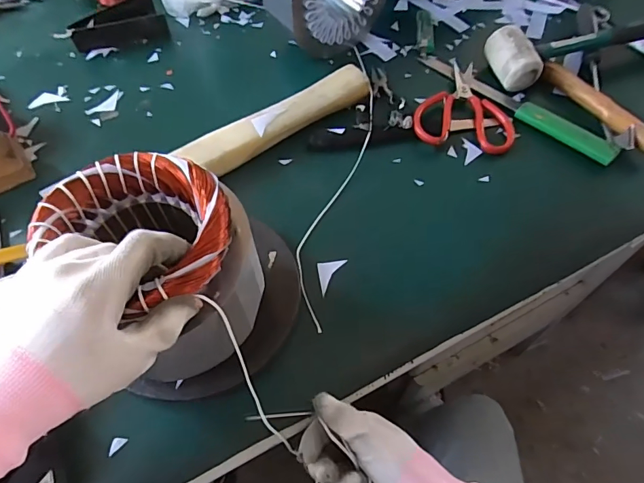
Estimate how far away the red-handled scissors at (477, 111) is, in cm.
53.0
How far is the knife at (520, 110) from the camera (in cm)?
52.7
